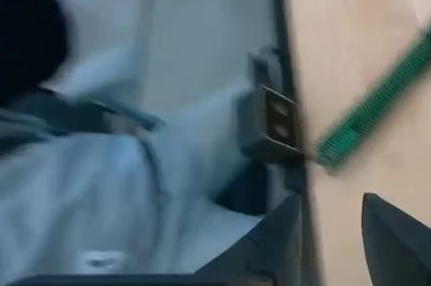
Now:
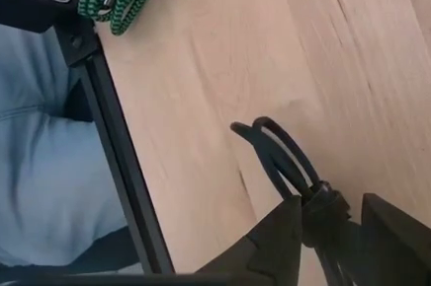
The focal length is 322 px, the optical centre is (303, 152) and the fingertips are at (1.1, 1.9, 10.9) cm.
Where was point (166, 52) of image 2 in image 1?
[360, 187]
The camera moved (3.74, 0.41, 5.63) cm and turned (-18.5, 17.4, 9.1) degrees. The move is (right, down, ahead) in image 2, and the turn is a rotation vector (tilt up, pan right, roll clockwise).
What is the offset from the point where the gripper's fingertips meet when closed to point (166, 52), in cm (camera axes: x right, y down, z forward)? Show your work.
In image 1: (360, 187)
Lens distortion: small
Corrected for the turn = (360, 187) rotated by (18.5, -17.4, -9.1) degrees = (257, 80)
Shift in x = 257 − 166 = 91 px
Pixels from centre = 257 − 303 = -46 px
Depth = (focal length × move right − pixels from centre × move ahead) ÷ shift = (322 × 3.74 − (-46) × 5.63) ÷ 91 = (1204.28 − (-258.98)) ÷ 91 = 1463.26 ÷ 91 = 16.1 cm
Right of the camera = (x − centre x) × depth ÷ focal length = (166 − 303) × 16.1 ÷ 322 = -6.9 cm
Down from the camera = (y − centre y) × depth ÷ focal length = (52 − 152) × 16.1 ÷ 322 = -5.0 cm
Offset = (right, down, depth) − fingertips = (-6.9, -5.0, 16.1) − (1.1, 1.9, 10.9) = (-8.0, -6.9, 5.2) cm
Between the fingers? no
